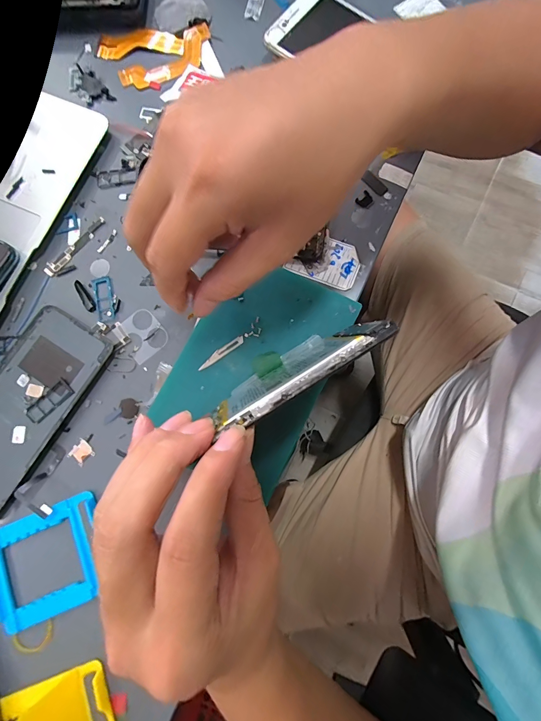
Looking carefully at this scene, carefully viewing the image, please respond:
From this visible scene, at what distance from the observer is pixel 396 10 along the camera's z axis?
0.313 meters

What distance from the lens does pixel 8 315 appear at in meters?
0.270

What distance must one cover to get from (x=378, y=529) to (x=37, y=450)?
399 millimetres

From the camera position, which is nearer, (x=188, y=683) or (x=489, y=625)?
(x=188, y=683)

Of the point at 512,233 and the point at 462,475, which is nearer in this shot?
the point at 462,475

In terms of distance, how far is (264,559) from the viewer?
0.161m

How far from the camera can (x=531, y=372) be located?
0.281m

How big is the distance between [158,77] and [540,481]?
488 mm

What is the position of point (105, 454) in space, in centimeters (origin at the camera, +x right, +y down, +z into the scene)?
(-12.7, 7.3, 24.7)

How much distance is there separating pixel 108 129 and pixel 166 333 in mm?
207

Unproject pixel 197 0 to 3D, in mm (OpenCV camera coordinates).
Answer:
(-73, -359, 320)

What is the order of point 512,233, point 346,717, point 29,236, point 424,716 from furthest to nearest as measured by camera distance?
point 512,233
point 424,716
point 29,236
point 346,717

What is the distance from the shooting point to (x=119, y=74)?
30.6 centimetres

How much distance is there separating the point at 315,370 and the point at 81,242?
245 millimetres

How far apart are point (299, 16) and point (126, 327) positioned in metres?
0.319

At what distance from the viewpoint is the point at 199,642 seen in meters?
0.123

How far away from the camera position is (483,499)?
305mm

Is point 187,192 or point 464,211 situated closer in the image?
point 187,192

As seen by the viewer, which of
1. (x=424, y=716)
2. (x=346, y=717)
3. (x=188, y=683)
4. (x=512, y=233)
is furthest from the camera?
(x=512, y=233)

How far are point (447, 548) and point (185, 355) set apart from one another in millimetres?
299

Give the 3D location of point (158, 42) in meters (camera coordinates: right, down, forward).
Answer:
(-0.110, -0.311, 0.313)

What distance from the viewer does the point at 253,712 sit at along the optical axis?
0.185 metres

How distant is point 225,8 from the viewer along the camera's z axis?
31.8cm
